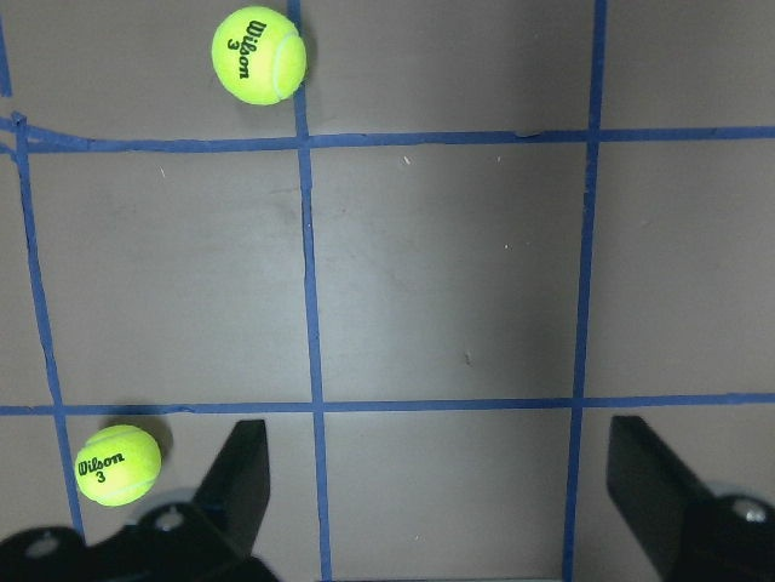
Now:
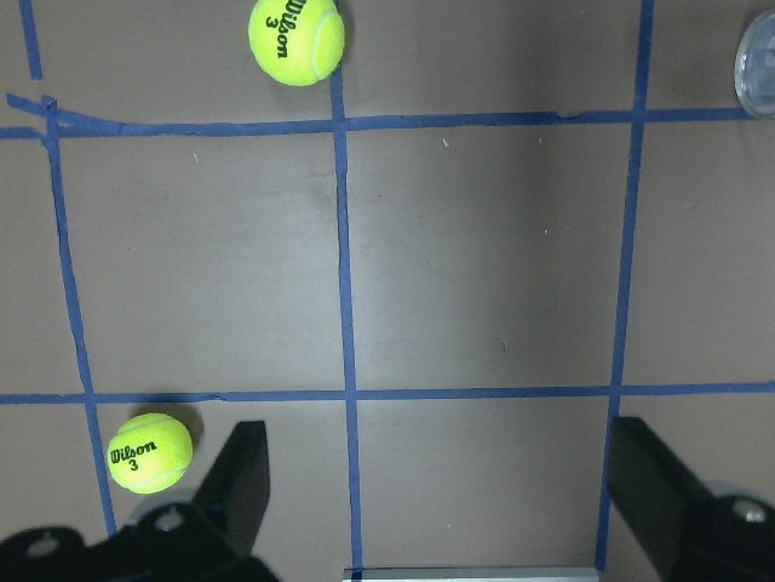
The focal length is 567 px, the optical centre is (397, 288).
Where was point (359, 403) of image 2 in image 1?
[326, 415]
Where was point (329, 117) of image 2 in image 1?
[294, 134]
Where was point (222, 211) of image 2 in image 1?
[189, 226]
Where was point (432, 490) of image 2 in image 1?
[399, 501]
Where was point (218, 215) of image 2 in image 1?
[186, 229]
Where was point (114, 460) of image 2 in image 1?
[81, 471]
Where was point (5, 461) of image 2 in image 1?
out of view
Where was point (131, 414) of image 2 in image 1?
[100, 425]
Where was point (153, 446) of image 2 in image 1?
[120, 458]
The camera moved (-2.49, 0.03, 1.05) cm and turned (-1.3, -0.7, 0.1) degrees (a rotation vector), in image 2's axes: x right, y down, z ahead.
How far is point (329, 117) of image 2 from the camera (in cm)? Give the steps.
Match in image 1: (294, 134)
Lens distortion: small
Corrected for the turn = (294, 134) rotated by (1.3, 0.7, -0.1) degrees = (300, 121)
Disparity in x = 300 − 329 = -29 px
Pixels from centre = 300 − 397 = -97 px
Depth = (focal length × move right − pixels from centre × move ahead) ÷ disparity = (567 × (-2.49) − (-97) × 1.05) ÷ (-29) = (-1411.83 − (-101.85)) ÷ (-29) = -1309.98 ÷ (-29) = 45.2 cm
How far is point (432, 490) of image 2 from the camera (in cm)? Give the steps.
Match in image 1: (399, 501)
Lens distortion: small
Corrected for the turn = (399, 501) rotated by (1.3, 0.7, -0.1) degrees = (406, 486)
Disparity in x = 406 − 432 = -26 px
Pixels from centre = 406 − 397 = 9 px
Depth = (focal length × move right − pixels from centre × move ahead) ÷ disparity = (567 × (-2.49) − 9 × 1.05) ÷ (-26) = (-1411.83 − 9.45) ÷ (-26) = -1421.28 ÷ (-26) = 54.7 cm
